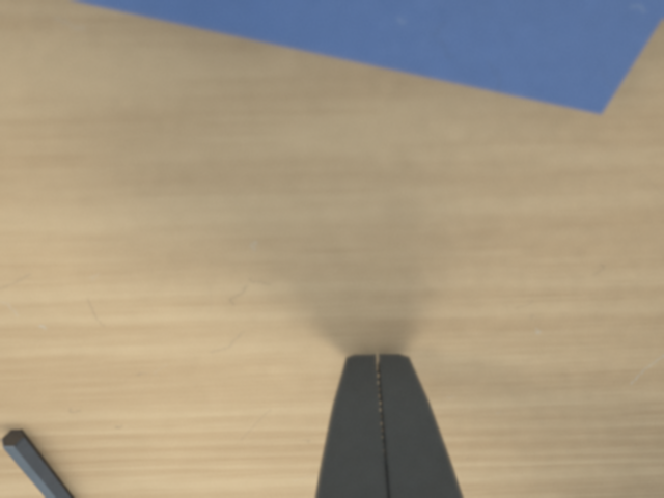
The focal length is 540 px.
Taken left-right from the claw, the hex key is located 10.2 cm left.
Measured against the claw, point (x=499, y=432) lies right.
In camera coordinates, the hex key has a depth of 16.5 cm.
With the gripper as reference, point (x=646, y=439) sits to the right.
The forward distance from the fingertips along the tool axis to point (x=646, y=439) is 0.7 cm.
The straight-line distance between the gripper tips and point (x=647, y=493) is 14.8 cm.
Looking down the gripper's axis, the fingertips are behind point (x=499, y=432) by 0.5 cm.
